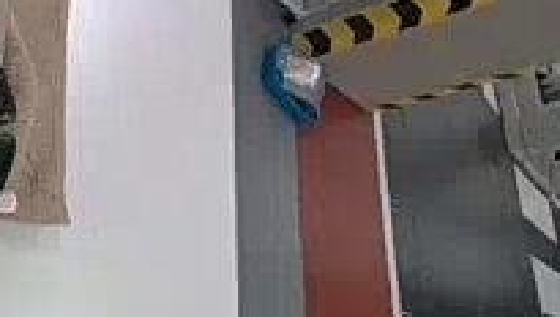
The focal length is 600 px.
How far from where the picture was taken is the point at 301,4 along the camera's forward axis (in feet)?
8.144

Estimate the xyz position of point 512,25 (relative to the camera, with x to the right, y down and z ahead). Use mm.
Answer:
(882, -513, 2360)

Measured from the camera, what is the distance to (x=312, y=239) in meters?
2.351

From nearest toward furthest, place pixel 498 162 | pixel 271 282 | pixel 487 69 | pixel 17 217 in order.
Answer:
pixel 17 217
pixel 271 282
pixel 487 69
pixel 498 162

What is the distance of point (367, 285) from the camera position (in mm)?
2712

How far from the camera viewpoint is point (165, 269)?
42.6 centimetres

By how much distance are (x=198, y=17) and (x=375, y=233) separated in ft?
8.148

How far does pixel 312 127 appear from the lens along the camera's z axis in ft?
8.380

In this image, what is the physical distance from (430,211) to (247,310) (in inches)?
82.58

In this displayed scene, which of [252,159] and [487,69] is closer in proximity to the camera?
[252,159]

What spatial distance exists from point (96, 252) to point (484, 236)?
476.8 cm

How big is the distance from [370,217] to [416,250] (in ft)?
1.971

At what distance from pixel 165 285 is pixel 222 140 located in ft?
0.487

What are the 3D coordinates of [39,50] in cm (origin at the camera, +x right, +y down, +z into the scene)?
(-14.8, -6.6, 34.8)

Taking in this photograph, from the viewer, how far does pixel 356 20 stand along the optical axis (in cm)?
236.5

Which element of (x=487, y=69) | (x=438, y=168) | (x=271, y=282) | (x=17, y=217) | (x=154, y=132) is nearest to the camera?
(x=17, y=217)

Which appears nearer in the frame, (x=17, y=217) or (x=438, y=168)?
(x=17, y=217)

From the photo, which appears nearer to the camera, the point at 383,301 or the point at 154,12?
the point at 154,12

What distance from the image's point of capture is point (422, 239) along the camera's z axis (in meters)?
3.476

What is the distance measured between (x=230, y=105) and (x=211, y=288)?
168 millimetres

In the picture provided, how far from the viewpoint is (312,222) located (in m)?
2.379

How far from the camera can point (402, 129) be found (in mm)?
3596

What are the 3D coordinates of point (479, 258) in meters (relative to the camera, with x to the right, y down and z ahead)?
(1.413, 0.711, 4.494)
